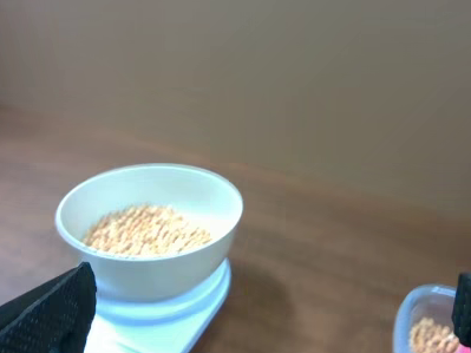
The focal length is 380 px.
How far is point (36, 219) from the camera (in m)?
0.493
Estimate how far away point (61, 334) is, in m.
0.081
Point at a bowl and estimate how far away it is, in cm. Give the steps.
Location: (139, 279)
Edge pixels: (58, 232), (234, 232)
Size in pixels = 234 - 58 = 176 px
Physical size ≈ 14.3 cm
Depth = focal length * physical size / size in pixels = 380 * 14.3 / 176 = 30.9 cm
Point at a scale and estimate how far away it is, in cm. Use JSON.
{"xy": [142, 331], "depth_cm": 32.4}
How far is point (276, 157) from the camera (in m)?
0.691
